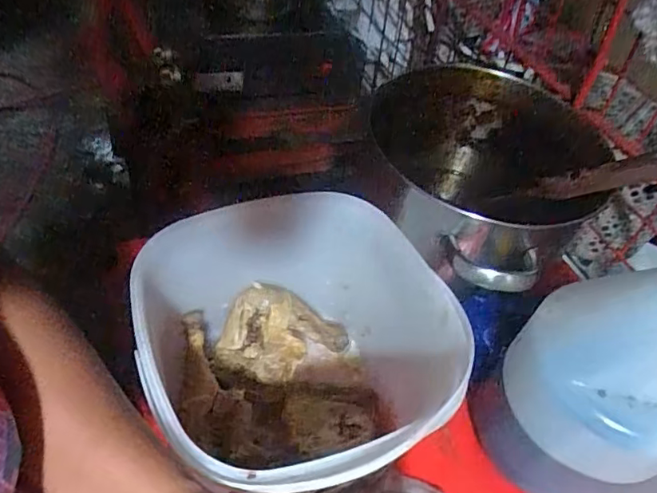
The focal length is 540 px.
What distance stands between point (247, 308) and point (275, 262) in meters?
0.050

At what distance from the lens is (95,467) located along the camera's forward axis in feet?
0.887

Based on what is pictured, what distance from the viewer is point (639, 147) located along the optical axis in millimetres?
594

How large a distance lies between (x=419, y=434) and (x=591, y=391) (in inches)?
5.60

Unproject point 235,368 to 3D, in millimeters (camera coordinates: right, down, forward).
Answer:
(-88, 115, 501)

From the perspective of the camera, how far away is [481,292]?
20.46 inches

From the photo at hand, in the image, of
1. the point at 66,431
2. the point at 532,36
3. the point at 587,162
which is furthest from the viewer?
the point at 532,36

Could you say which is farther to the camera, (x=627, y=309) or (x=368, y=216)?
(x=368, y=216)

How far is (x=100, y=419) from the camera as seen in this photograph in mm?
285

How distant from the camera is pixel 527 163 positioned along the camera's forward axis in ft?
2.210

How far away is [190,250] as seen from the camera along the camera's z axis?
0.450 metres

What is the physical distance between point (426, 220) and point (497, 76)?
0.232 metres

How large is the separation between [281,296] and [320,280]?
1.81 inches

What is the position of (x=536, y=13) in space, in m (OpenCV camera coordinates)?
(0.345, -0.386, 0.921)

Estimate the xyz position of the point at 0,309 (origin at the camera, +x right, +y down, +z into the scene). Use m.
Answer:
(-0.179, 0.034, 0.289)

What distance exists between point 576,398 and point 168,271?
1.086 ft

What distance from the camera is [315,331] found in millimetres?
514

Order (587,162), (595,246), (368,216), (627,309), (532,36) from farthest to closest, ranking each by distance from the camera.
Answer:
1. (532,36)
2. (595,246)
3. (587,162)
4. (368,216)
5. (627,309)

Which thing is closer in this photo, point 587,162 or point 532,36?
point 587,162

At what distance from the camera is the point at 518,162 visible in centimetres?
67.5

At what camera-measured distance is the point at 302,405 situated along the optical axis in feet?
1.602

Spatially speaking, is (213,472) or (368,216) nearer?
(213,472)

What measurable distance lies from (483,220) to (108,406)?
323 millimetres
